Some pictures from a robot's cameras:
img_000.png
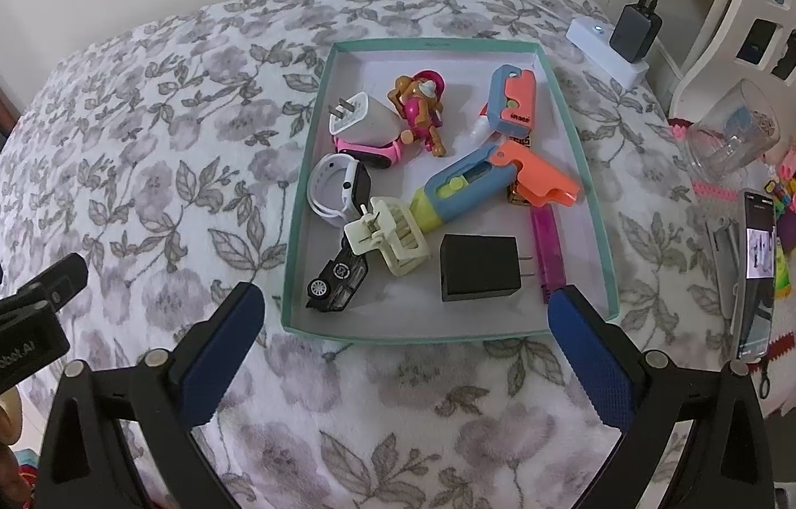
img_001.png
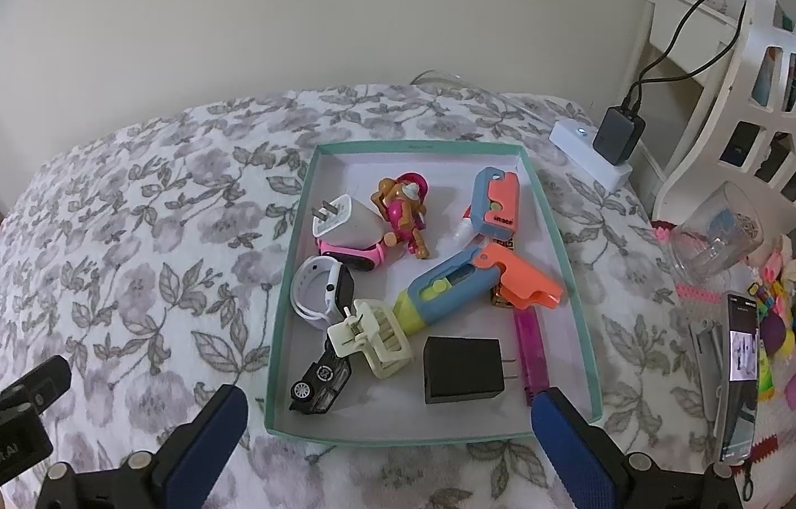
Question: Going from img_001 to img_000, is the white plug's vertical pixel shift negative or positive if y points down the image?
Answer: negative

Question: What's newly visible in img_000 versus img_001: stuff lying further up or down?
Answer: down

